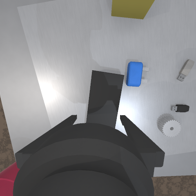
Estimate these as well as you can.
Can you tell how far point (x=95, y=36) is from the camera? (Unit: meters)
0.188

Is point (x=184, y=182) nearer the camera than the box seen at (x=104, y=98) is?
Nope.

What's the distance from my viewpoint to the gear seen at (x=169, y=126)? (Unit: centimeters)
18.6

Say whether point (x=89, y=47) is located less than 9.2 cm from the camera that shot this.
Nope.

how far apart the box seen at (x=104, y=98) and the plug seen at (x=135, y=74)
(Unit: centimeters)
7.1

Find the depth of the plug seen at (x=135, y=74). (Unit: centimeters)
17.1

